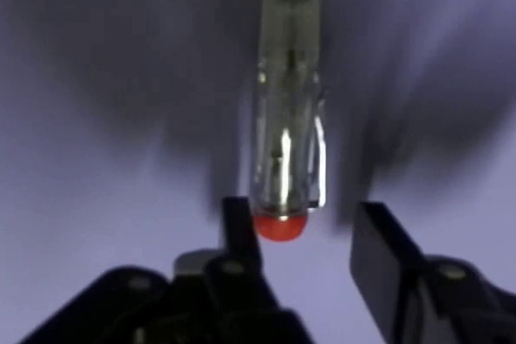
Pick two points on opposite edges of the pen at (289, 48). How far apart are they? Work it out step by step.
Actual size ≈ 1.6 cm
Opposite edges: (258, 48), (320, 48)
Size in pixels = 320 - 258 = 62 px
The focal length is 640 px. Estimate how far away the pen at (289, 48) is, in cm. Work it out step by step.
Distance from the camera = focal length · actual size / size in pixels = 640 · 1.6 / 62 = 16.5 cm
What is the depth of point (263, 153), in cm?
16.8
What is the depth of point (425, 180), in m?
0.18
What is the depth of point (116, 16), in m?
0.16
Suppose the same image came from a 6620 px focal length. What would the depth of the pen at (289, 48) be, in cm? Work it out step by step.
Distance from the camera = focal length · actual size / size in pixels = 6620 · 1.6 / 62 = 170.8 cm
